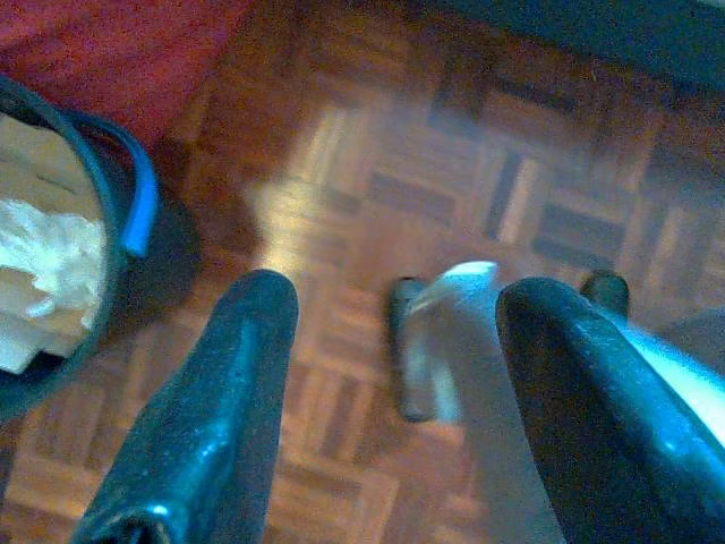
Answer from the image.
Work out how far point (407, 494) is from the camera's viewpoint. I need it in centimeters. roughly 66.1 cm
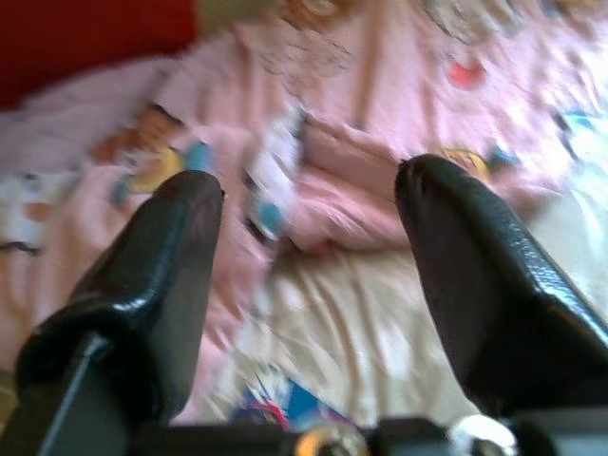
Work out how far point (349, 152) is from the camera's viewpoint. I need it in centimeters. roughly 43.4 cm
